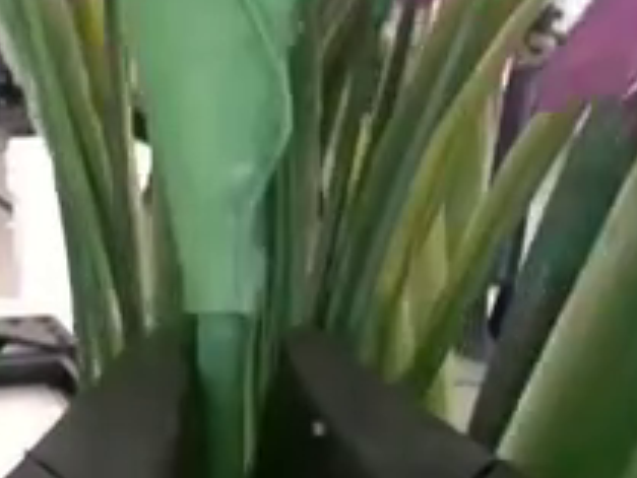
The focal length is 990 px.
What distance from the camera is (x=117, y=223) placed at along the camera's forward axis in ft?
0.348

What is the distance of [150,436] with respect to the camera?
7.6 centimetres

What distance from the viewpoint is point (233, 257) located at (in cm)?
10.2

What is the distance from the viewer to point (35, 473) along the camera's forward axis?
68 millimetres

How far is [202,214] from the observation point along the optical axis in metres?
0.101

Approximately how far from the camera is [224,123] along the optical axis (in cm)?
10.0

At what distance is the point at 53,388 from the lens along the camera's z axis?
0.596 m

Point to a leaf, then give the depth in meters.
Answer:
(208, 53), 0.099 meters

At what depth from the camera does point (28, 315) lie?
670 millimetres
